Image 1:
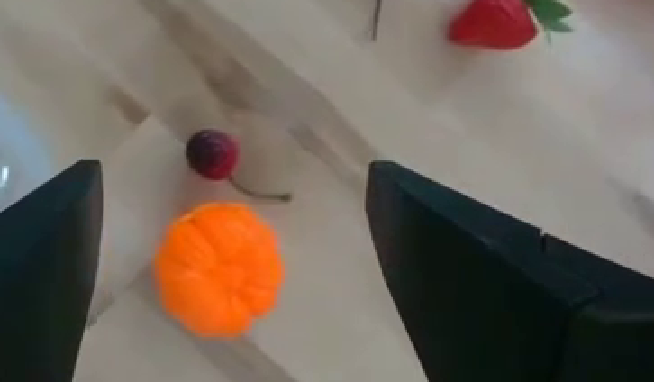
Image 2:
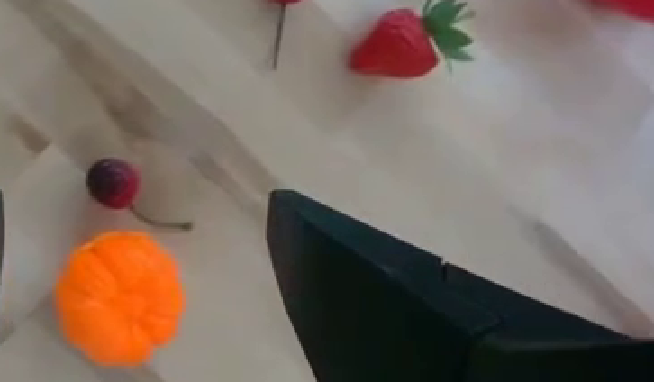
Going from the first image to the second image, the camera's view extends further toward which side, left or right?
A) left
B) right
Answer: B
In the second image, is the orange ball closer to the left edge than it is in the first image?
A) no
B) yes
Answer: B
